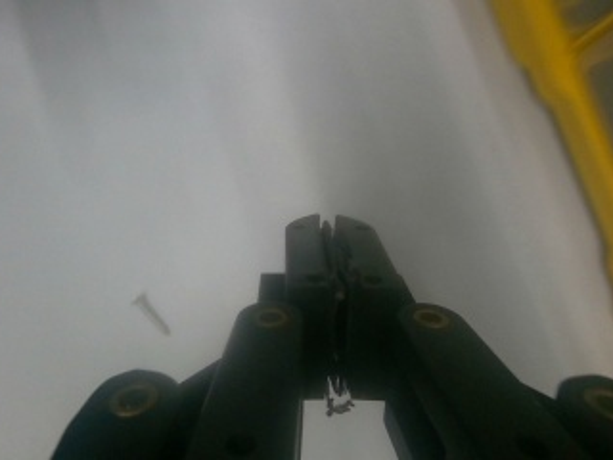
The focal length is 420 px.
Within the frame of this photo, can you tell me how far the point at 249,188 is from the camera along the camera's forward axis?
21.8 centimetres

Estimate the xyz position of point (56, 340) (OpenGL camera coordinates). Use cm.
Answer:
(-12.7, -5.6, -20.3)

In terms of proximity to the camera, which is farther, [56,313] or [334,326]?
[56,313]

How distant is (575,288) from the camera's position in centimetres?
22.4

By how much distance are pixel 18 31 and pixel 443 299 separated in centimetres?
26.9

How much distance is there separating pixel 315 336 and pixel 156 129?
0.574 feet

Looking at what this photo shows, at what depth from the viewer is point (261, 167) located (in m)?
0.22

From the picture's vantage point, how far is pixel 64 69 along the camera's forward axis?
21.6 centimetres

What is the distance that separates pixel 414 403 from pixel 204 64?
208 millimetres

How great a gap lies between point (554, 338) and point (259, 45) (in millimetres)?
220

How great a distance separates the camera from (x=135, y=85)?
0.717 ft

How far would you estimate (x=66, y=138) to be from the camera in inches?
8.38

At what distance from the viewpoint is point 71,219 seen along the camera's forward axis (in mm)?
209

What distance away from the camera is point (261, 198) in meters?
0.22

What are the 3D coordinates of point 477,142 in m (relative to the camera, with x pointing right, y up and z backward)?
(0.092, 0.047, -0.228)

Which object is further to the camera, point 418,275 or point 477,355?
point 418,275

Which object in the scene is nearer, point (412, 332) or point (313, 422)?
point (412, 332)

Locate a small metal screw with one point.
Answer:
(340,401)
